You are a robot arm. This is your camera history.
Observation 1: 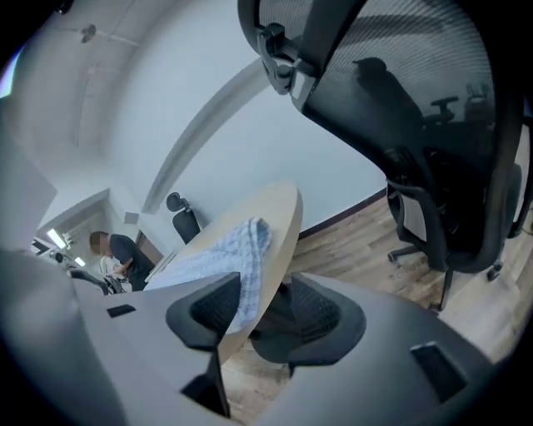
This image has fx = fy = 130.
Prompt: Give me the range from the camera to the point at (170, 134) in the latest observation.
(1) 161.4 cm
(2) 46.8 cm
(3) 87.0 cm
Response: 3

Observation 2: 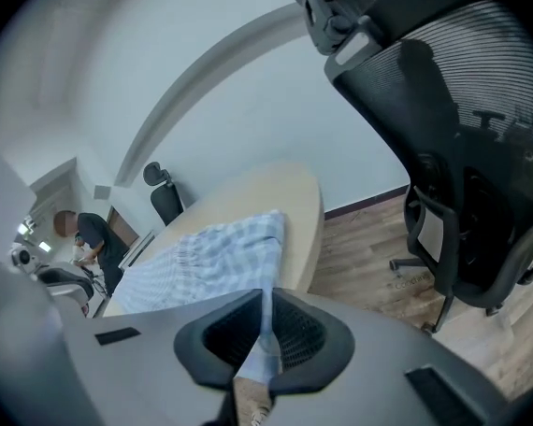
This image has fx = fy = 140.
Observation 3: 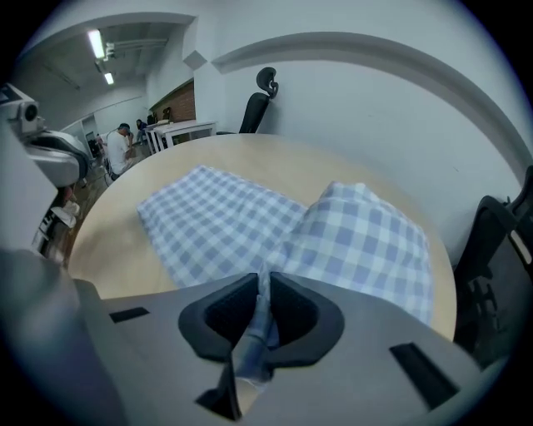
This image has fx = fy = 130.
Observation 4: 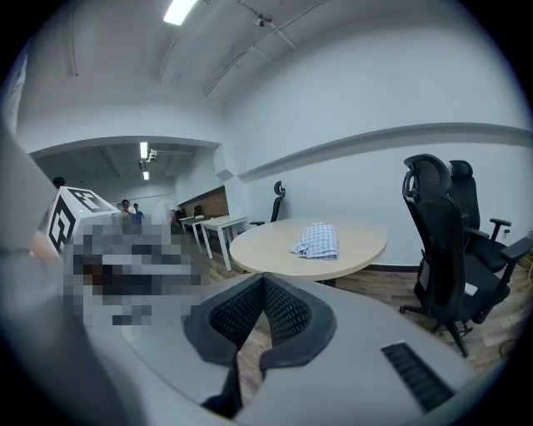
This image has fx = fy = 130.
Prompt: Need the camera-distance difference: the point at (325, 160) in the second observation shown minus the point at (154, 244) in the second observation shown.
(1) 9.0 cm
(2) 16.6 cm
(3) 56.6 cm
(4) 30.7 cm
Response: 4

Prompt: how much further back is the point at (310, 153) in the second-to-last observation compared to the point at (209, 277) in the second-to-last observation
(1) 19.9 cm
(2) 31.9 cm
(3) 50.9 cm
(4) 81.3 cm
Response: 2

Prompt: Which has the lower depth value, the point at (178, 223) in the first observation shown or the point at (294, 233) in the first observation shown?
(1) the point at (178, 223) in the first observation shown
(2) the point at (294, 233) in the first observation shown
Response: 2

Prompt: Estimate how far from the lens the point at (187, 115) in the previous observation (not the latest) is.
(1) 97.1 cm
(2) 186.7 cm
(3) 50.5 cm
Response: 2

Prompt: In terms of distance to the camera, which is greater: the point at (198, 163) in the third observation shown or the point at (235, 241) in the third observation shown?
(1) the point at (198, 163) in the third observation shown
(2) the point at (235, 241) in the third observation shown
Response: 1

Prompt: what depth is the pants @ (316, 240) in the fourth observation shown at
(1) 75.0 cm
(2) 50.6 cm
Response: 2

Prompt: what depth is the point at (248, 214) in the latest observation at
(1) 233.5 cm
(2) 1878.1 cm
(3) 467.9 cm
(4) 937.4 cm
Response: 1

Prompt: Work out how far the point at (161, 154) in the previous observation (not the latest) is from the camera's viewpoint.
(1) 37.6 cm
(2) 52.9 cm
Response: 1

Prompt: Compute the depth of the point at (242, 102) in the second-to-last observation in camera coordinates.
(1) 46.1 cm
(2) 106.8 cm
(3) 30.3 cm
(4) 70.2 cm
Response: 2

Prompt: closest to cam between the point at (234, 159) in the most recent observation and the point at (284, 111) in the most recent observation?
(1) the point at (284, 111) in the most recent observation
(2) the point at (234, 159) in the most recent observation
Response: 1

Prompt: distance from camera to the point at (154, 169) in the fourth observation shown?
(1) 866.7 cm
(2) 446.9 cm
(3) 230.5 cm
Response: 2

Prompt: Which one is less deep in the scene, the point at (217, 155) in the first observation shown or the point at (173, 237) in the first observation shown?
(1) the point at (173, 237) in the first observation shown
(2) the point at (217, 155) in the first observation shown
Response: 2

